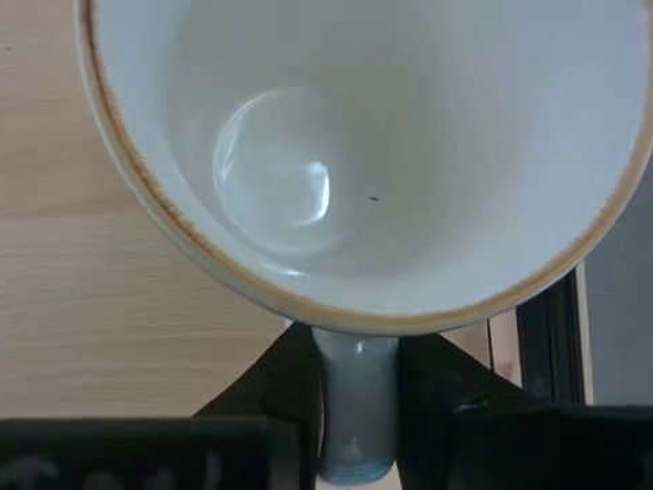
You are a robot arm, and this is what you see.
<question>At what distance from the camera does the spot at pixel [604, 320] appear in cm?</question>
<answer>115.3</answer>
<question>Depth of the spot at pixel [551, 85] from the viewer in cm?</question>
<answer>9.4</answer>
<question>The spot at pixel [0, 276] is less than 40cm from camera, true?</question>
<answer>yes</answer>
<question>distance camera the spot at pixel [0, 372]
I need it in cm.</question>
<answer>15.8</answer>
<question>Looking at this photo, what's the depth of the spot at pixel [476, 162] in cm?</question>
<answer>10.2</answer>
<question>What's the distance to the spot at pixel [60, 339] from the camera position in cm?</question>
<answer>16.4</answer>
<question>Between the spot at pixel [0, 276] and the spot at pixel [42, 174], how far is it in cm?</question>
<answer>4.2</answer>
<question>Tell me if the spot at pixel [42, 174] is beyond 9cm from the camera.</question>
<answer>yes</answer>
